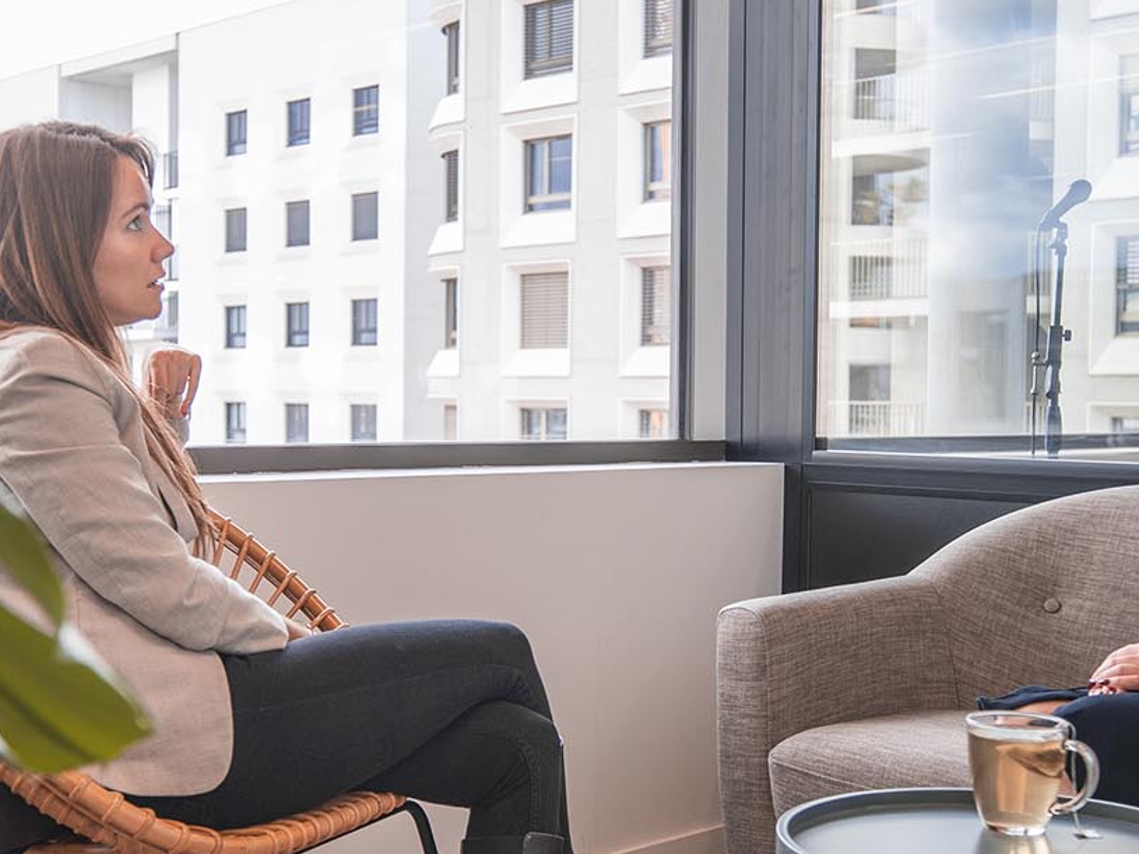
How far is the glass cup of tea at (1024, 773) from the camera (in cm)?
165.2
